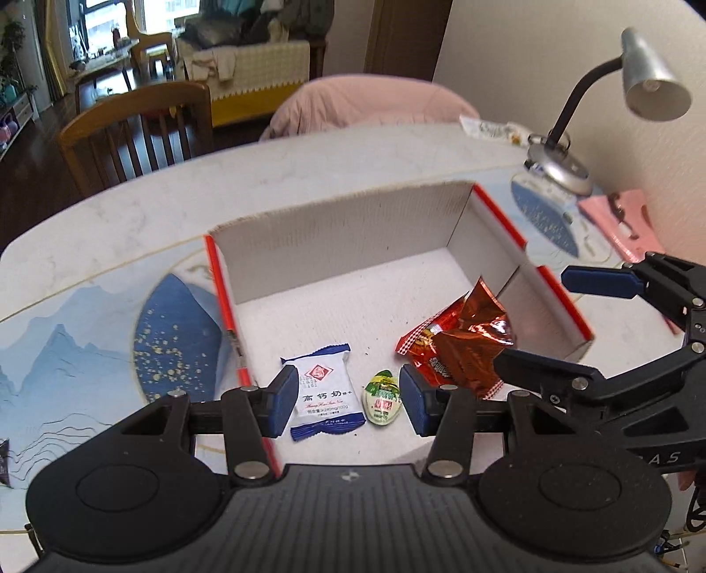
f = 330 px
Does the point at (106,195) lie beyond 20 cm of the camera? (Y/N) Y
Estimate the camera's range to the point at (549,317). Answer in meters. 0.273 m
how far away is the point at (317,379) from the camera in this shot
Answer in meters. 0.278 m
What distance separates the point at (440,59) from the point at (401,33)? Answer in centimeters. 117.6 cm
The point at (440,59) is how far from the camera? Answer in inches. 37.5 in
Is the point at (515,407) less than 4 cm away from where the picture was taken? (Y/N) N
